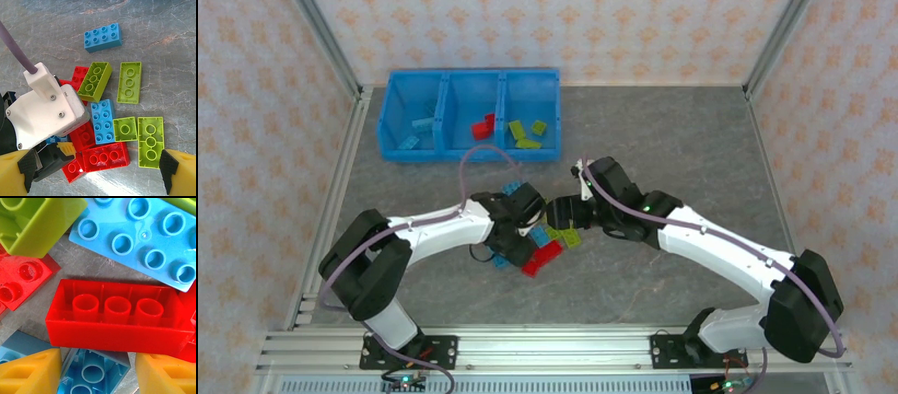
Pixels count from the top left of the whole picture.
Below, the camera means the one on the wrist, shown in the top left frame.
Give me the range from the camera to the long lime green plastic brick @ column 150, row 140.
20.8 cm
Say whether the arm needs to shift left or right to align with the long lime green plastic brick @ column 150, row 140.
right
